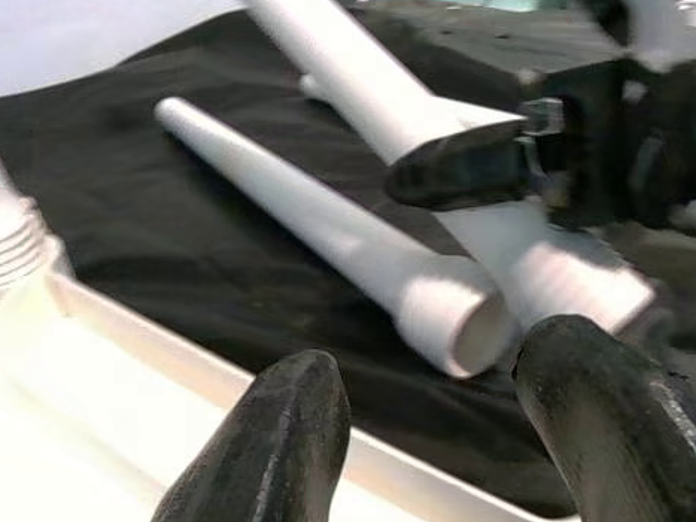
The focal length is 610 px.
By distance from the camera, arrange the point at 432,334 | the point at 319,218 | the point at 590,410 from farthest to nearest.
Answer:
1. the point at 319,218
2. the point at 432,334
3. the point at 590,410

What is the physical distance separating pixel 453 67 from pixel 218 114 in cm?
20.6

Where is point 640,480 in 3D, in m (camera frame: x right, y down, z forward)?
(0.032, 0.024, 0.062)

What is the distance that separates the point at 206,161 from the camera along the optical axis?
44.1 centimetres

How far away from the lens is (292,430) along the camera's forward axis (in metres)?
0.072

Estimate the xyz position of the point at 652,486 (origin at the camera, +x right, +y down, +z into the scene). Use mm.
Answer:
(32, 24, 60)

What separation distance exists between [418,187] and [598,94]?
0.076 metres

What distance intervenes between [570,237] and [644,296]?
1.36 inches

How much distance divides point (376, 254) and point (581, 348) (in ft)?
0.697

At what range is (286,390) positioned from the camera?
0.080 m

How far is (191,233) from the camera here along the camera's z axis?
1.223 feet

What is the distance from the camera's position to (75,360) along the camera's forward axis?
267 millimetres

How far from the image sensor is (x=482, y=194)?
0.748 feet

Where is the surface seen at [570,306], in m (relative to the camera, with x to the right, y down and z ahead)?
(0.083, 0.017, 0.220)

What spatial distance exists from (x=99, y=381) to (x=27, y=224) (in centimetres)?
10.9

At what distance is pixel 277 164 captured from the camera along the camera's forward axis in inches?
15.02

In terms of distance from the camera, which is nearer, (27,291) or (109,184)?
(27,291)

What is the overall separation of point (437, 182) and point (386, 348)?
0.081 meters

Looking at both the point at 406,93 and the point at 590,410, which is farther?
the point at 406,93

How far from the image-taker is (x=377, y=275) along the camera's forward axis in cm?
28.8

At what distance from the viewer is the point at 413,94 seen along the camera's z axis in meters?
0.261

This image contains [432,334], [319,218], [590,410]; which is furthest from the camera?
[319,218]
